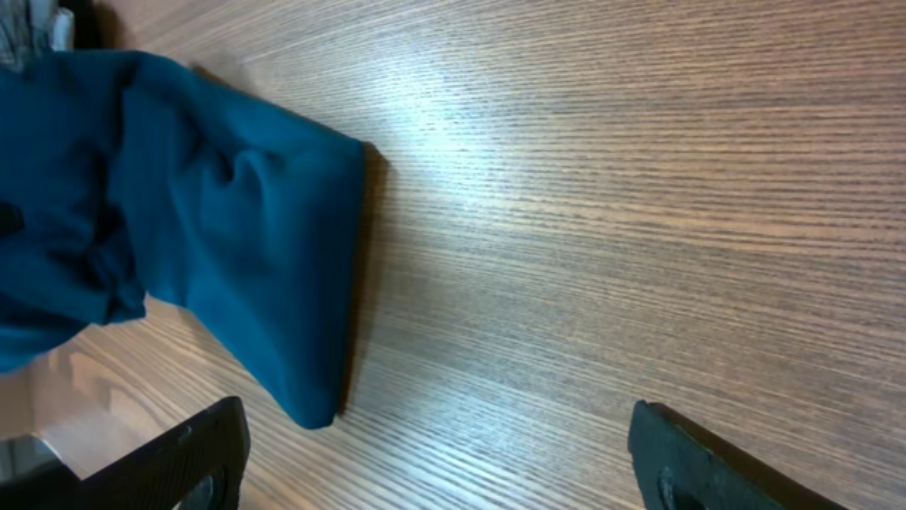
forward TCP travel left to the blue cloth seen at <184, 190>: 24 cm
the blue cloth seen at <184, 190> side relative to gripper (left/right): left
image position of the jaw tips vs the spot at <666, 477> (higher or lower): higher
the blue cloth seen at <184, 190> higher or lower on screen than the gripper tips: higher
